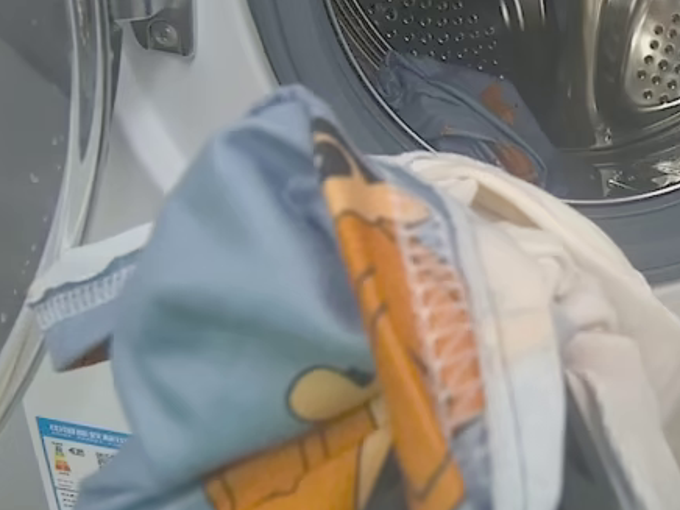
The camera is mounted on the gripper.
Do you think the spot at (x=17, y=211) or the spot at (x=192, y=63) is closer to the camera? spot at (x=17, y=211)
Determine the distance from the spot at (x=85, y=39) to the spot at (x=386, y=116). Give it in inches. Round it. 9
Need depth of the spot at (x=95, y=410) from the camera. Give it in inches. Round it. 20
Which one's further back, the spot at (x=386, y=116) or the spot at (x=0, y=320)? spot at (x=386, y=116)
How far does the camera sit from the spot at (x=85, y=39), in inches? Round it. 8
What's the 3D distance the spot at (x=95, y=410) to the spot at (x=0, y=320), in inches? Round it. 11
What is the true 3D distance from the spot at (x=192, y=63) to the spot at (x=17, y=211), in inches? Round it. 6
